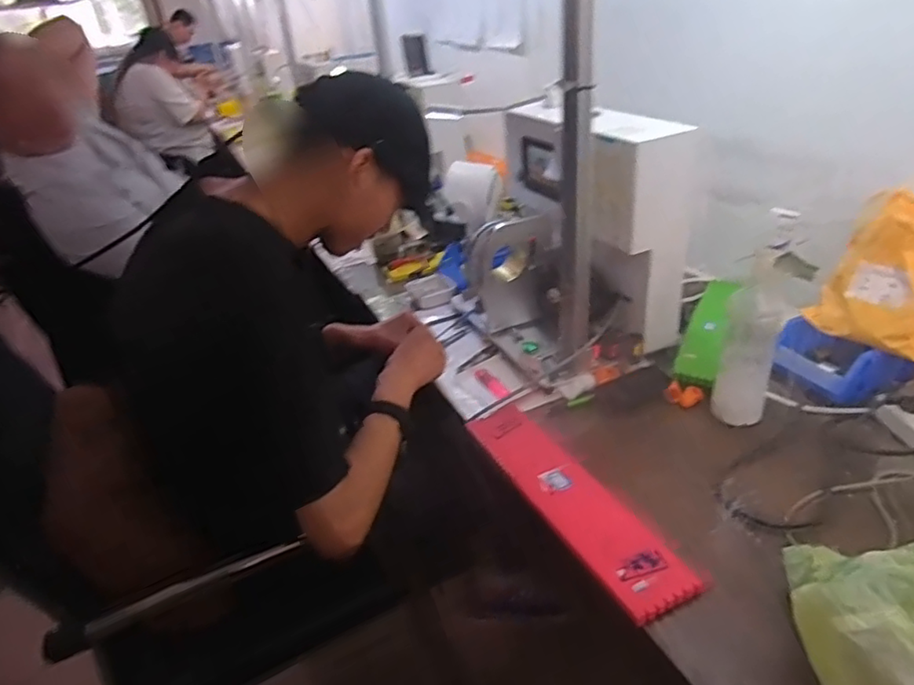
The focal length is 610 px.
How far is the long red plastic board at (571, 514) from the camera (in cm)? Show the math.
Edges: (500, 409), (675, 608)
Actual size ~ 31.3 cm
Size in the image = sqrt((675 - 500)**2 + (608 - 409)**2) = 265 px
Depth = focal length * actual size / size in the image = 610 * 31.3 / 265 = 72.0 cm
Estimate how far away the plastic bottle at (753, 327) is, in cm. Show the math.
Edges: (772, 252), (730, 426)
Actual size ~ 22.5 cm
Size in the image = sqrt((772 - 730)**2 + (426 - 252)**2) = 179 px
Depth = focal length * actual size / size in the image = 610 * 22.5 / 179 = 76.7 cm
